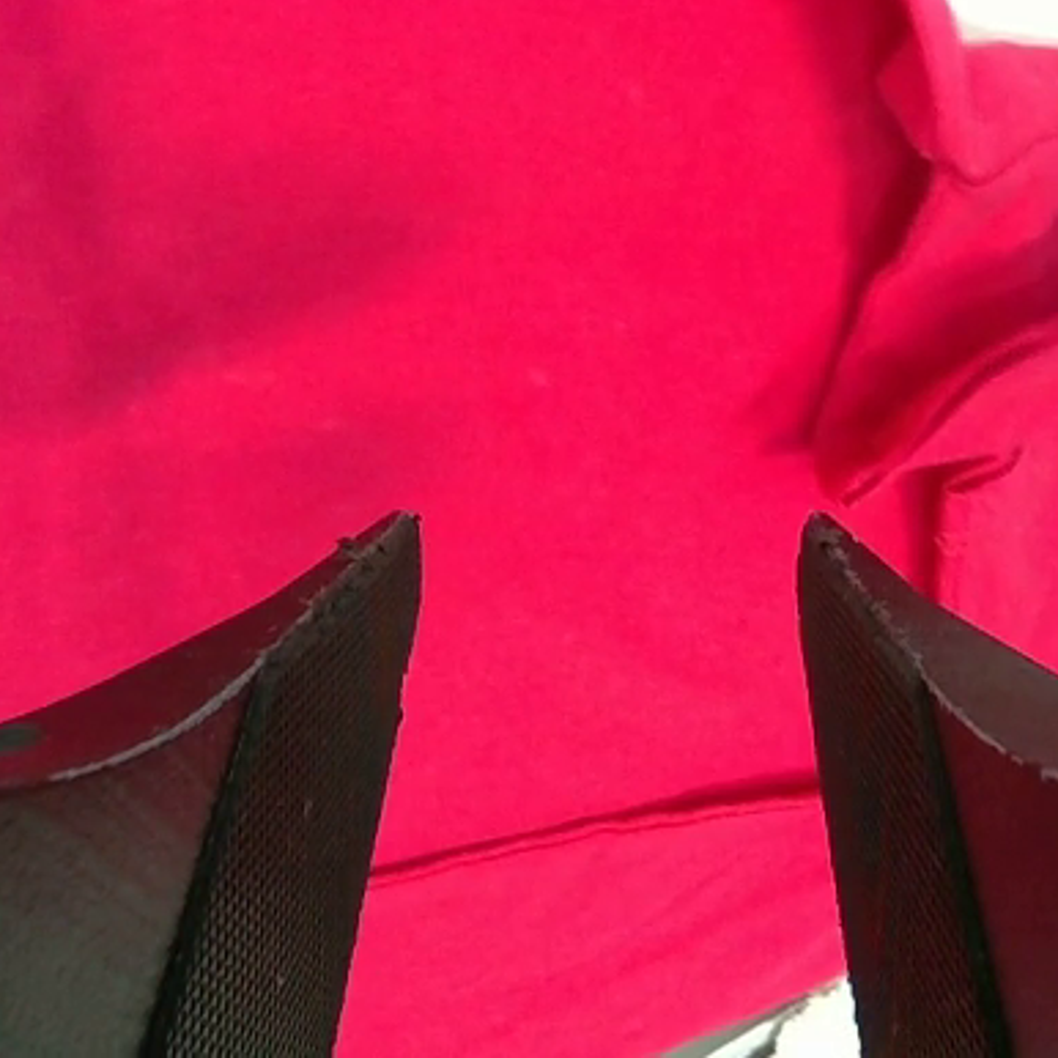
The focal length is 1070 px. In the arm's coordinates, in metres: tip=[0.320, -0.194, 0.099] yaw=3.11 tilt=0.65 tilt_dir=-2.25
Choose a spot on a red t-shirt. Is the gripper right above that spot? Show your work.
Red t-shirt: at (294, 141)
Spot straight below the gripper: (435, 395)
Offset right in the image ≈ -0.024 m
Offset up in the image ≈ 0.053 m
Image right, in the arm's axes = (cos(yaw), sin(yaw)) = (cos(3.11), sin(3.11)) = (-1.000, 0.032)
Image up, in the arm's axes = (-sin(yaw), cos(yaw)) = (-0.032, -1.000)
Move = offset right × image right + offset up × image up = -0.024 × (-1.000, 0.032) + 0.053 × (-0.032, -1.000) = (0.022, -0.054) m
Target = tip + move = (0.320, -0.194) + (0.022, -0.054) = (0.342, -0.248) m
Distance to move = √(0.022² + (-0.054)²) = 0.058 m
Lined up (within 0.02 m)? 0.058 ≥ 0.02, so no
